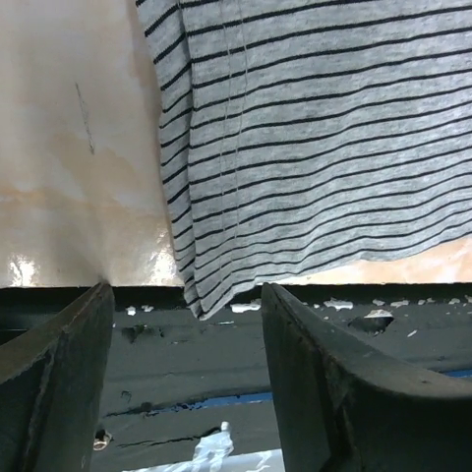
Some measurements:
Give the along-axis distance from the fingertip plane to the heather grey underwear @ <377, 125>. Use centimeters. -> 3.5 centimeters
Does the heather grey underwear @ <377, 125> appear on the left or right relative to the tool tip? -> right
